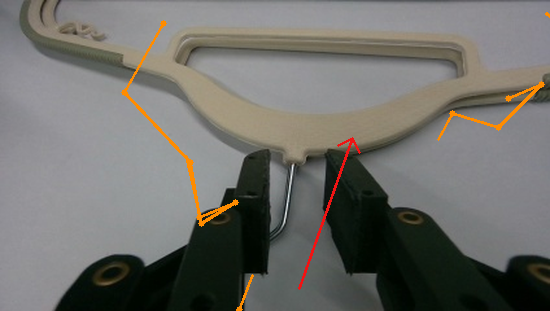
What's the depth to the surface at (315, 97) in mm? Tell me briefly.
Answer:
Roughly 139 mm.
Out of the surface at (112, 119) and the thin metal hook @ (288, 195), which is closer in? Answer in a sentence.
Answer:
The thin metal hook @ (288, 195) is closest.
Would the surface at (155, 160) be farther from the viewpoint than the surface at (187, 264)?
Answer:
yes
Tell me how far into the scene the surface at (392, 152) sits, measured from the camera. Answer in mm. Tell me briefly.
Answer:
Approximately 120 mm.
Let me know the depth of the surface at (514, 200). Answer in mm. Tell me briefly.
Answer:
Maybe 105 mm.
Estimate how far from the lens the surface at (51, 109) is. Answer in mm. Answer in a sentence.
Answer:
I'd say 157 mm.
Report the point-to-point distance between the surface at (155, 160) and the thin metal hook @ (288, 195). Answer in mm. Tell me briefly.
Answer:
66 mm
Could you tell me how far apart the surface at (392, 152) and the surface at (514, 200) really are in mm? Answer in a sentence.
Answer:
It's about 46 mm.
